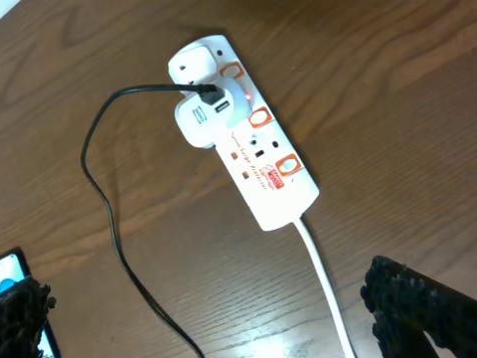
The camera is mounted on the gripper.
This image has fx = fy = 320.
**which way to nudge the arm for the white adapter at <229, 122>, left or right**
right

**sideways move needed to align with the phone (centimetres)? Digits only. Count right as positive.**
-25.3

**remaining TCP advance to the white adapter at <229, 122> (centimetres)? Digits only.**
21.4

**Would a 60 cm advance of the TCP along its approach vector fall short of the phone? Yes or no?**
No.

